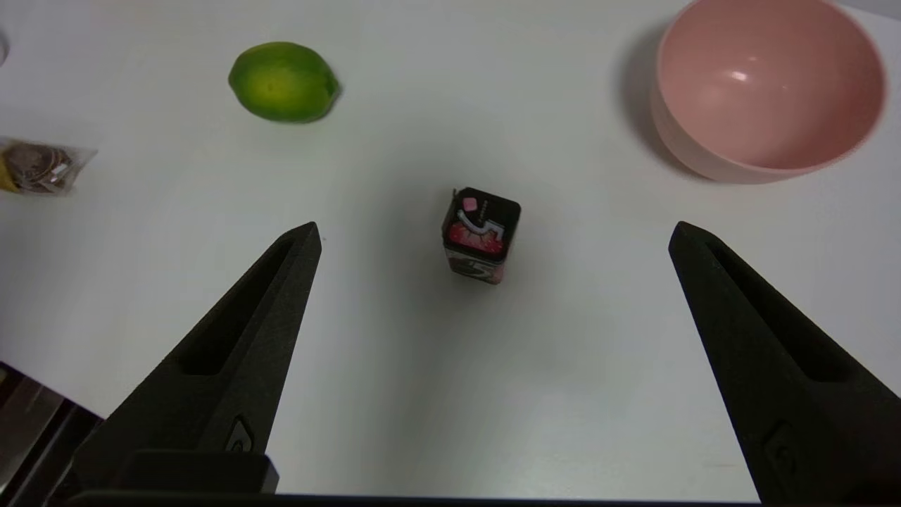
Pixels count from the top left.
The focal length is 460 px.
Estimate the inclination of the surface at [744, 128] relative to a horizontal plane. 10°
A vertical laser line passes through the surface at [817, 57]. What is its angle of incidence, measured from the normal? 73°
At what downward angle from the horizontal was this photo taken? 73°
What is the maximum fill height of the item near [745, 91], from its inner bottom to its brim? 6.8cm
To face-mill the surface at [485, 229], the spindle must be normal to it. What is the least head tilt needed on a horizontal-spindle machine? 88°
